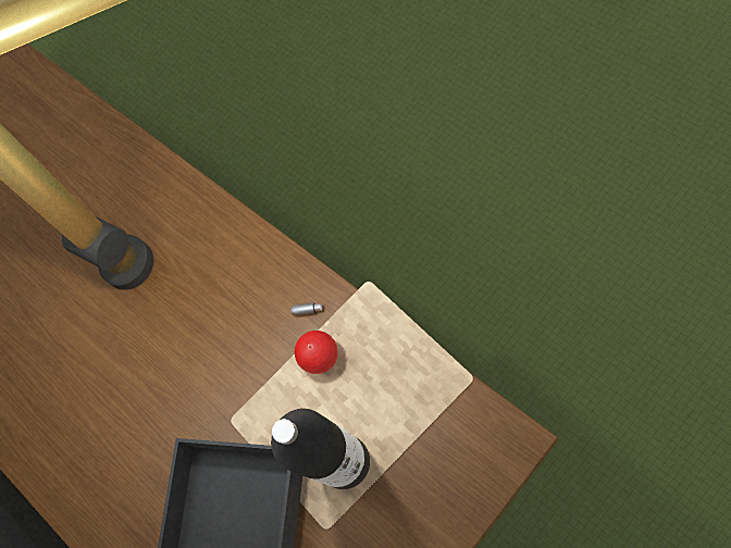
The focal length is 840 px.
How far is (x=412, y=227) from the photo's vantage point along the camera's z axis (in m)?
2.182

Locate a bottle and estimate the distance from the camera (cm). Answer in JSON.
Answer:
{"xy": [319, 449], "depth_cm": 112.3}

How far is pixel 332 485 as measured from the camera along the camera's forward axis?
4.235ft

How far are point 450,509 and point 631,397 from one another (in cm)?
77.8

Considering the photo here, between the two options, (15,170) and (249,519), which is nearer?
(15,170)

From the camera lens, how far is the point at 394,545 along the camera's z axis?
1.304 meters

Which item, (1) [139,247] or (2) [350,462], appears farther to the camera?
(1) [139,247]

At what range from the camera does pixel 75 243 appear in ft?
4.640

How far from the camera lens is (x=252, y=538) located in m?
1.352

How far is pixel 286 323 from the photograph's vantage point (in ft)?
4.827

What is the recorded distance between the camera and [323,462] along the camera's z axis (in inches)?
44.78

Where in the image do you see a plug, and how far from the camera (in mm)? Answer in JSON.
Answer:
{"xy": [306, 309], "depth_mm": 1451}

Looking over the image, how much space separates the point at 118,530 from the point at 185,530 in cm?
12.8

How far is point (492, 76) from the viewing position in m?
2.277

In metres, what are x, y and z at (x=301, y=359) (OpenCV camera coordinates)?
(-0.105, 0.141, 1.375)

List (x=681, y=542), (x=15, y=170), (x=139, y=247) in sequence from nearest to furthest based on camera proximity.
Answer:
(x=15, y=170) < (x=139, y=247) < (x=681, y=542)

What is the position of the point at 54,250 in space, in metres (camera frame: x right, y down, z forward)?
(-0.616, -0.046, 1.639)

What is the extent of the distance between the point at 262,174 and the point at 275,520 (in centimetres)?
120.8

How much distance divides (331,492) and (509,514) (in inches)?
27.00
